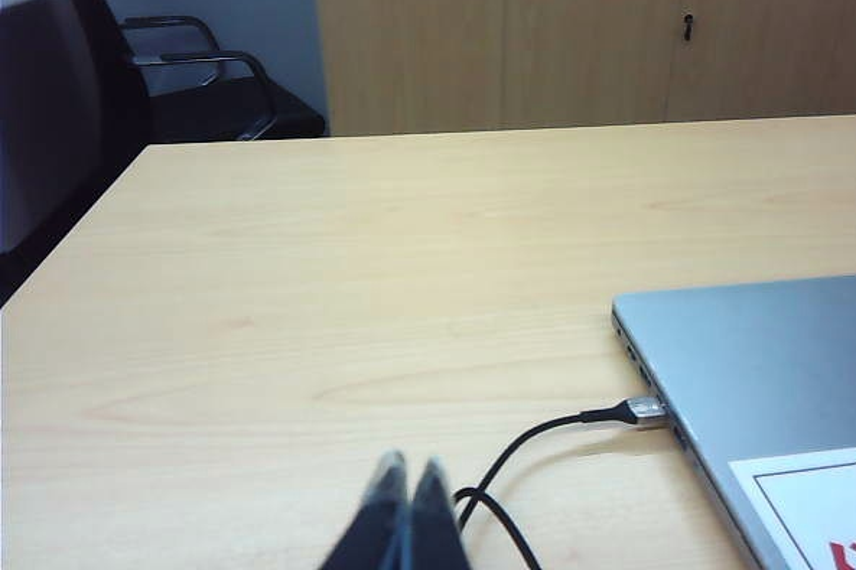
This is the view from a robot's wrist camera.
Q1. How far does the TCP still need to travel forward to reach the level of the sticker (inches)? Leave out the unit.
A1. 4.3

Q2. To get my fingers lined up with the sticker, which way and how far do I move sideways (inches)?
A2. 5.9 to the right

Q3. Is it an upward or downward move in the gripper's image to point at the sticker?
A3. down

